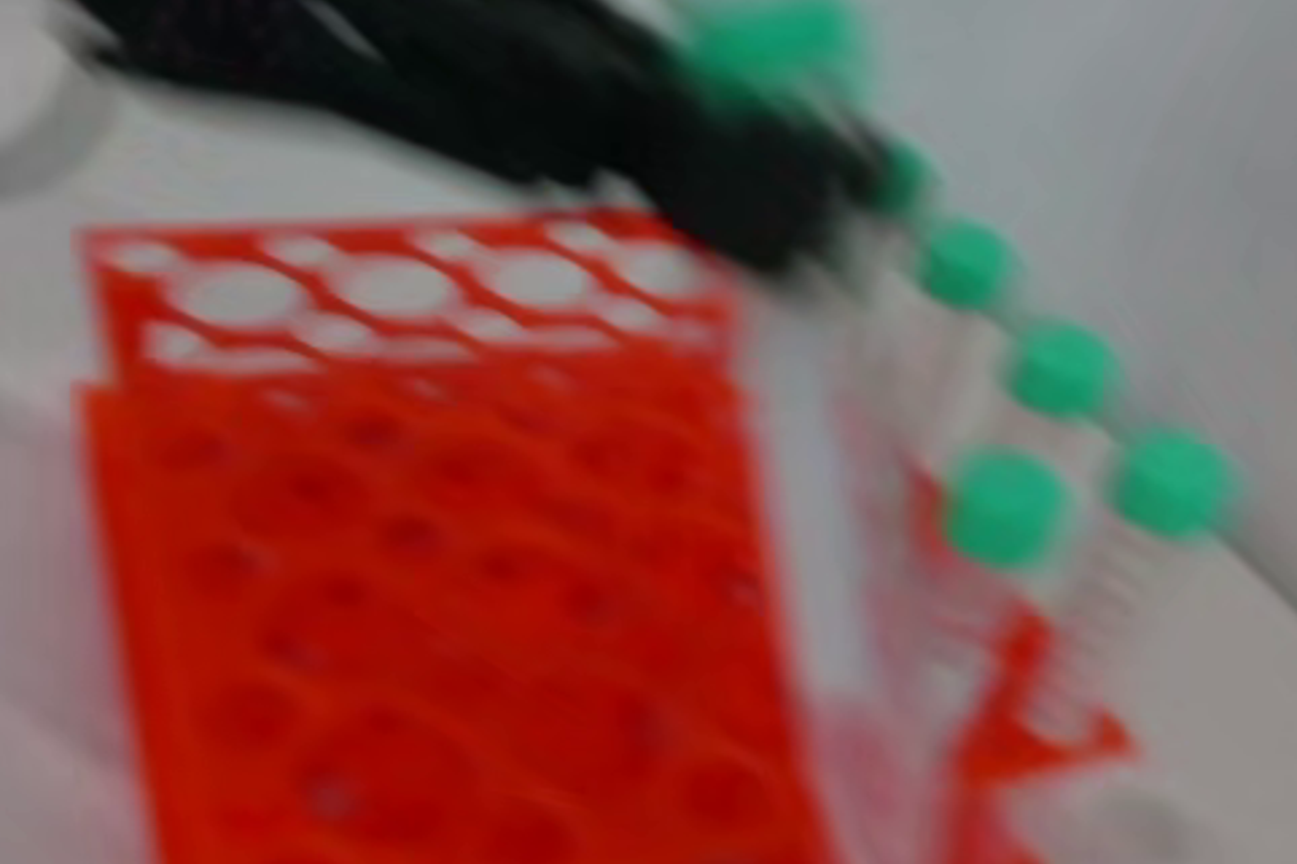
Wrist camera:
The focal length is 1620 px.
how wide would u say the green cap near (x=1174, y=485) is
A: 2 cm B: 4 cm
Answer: A
